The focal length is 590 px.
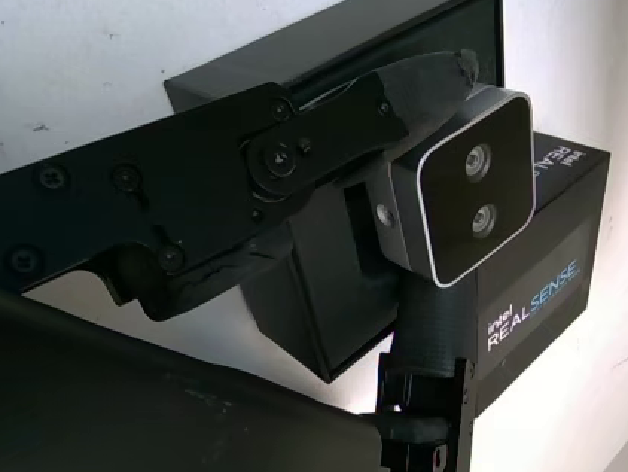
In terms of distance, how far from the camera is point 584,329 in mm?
429

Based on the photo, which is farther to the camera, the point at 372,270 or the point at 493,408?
the point at 493,408

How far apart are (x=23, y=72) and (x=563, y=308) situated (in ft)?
0.80

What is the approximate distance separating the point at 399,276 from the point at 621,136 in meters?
0.24

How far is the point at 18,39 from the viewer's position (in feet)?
0.42

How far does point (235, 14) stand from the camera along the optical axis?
0.511 feet

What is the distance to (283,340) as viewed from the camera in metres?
0.18

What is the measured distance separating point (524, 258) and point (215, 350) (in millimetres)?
123

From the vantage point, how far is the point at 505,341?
0.798 feet

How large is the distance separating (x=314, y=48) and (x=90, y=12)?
0.05 m

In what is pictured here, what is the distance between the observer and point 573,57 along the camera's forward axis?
27.0cm

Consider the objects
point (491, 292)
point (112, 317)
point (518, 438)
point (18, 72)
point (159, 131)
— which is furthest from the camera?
point (518, 438)

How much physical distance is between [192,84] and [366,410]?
0.596 ft

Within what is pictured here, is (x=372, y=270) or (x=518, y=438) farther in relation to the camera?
(x=518, y=438)

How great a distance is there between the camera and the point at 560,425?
486 mm

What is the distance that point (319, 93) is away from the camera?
5.28 inches

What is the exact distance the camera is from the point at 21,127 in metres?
0.13

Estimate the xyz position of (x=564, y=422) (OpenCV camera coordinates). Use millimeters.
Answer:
(220, 163, 492)

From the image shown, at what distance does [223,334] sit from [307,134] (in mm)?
110

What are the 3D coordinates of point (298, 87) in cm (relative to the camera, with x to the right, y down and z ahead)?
(-0.3, -3.2, 13.0)

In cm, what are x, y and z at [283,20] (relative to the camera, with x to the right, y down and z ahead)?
(-0.8, -5.9, 16.5)

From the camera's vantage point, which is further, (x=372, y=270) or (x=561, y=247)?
(x=561, y=247)

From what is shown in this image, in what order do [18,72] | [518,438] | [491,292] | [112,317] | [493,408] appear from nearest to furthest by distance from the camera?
[18,72]
[112,317]
[491,292]
[493,408]
[518,438]
